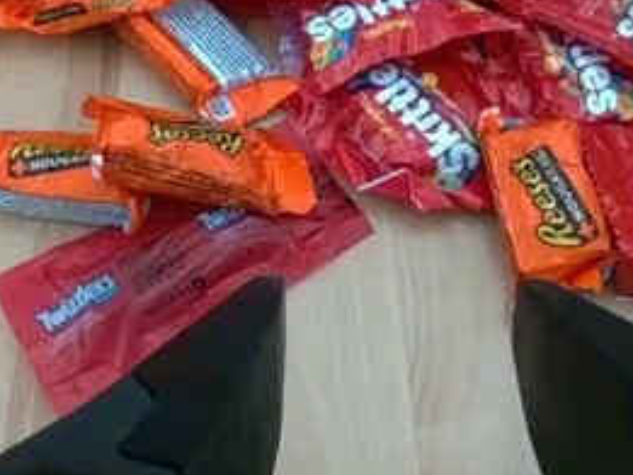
How far back from the lens is the surface at (258, 357)? Reply in plain English. Answer: 8.2 cm from the camera.
How far back from the lens is the surface at (554, 124)? Reply in plain English. Answer: 24.8 cm from the camera.
How far back from the lens is the surface at (18, 163)? Reply in plain English. Answer: 25.1 cm from the camera.
How far back from the lens is the surface at (471, 306)? Reply in plain English. Answer: 24.8 cm from the camera.
How far back from the lens is the surface at (556, 338)? Reply in plain English. Answer: 9.1 cm from the camera.
How far back from the lens is the surface at (592, 18)? Reply in plain English. Answer: 26.8 cm from the camera.
